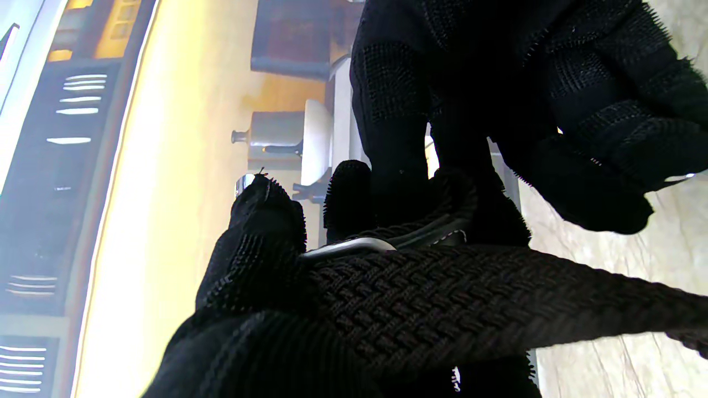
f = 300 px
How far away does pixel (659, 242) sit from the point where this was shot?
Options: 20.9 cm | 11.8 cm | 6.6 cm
20.9 cm
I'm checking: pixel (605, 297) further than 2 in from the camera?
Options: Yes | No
Yes
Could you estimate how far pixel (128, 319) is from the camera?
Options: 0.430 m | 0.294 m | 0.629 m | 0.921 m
0.430 m
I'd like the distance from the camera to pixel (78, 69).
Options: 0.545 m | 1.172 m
0.545 m
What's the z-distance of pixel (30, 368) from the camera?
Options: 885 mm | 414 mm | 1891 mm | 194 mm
414 mm
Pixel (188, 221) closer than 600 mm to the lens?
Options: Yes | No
Yes
